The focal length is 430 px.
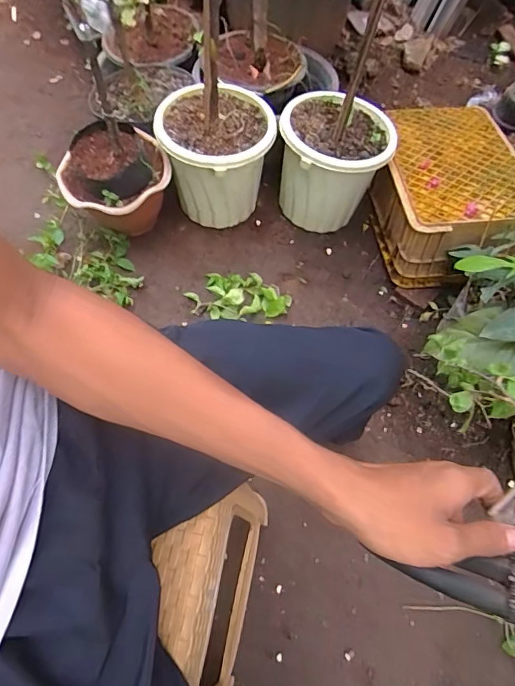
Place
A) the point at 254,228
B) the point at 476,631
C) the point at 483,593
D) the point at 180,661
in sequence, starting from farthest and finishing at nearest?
the point at 254,228, the point at 476,631, the point at 180,661, the point at 483,593

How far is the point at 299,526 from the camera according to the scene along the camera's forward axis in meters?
0.816

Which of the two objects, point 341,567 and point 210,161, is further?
point 210,161

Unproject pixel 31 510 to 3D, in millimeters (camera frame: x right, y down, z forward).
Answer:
(-143, 106, 273)

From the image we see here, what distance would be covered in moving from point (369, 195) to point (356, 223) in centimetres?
8.1

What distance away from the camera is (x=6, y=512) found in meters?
0.256

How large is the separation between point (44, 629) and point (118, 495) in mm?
86

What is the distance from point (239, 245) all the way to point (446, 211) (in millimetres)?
487

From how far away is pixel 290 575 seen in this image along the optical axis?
78.3 cm

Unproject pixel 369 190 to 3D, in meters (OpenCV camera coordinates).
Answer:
(0.310, -0.420, 1.192)

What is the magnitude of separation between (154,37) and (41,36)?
1.884 feet

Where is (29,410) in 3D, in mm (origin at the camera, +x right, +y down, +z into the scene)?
(-154, 45, 292)

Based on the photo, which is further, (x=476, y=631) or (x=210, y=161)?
(x=210, y=161)

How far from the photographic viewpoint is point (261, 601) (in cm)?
76.2

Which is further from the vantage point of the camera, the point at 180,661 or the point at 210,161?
the point at 210,161

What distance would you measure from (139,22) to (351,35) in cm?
79.2

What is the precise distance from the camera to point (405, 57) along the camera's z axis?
1.517 m

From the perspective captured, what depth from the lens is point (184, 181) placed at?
1.002m

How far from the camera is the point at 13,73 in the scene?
4.761 feet

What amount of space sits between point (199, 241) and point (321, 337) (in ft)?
2.392

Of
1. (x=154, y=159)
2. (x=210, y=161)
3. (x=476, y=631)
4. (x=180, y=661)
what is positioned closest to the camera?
(x=180, y=661)

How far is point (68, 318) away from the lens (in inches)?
10.08

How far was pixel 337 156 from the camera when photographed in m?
0.952
